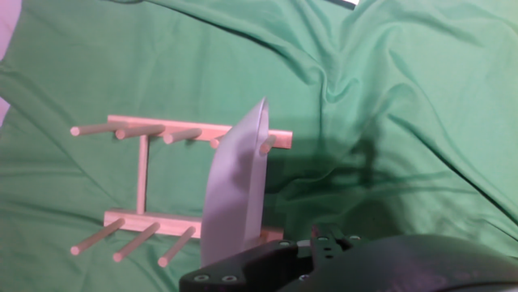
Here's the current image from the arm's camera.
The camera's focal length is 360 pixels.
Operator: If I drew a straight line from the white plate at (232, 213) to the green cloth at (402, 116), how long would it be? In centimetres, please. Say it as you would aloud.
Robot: twenty-three centimetres
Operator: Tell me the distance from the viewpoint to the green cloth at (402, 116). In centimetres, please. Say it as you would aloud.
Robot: forty centimetres
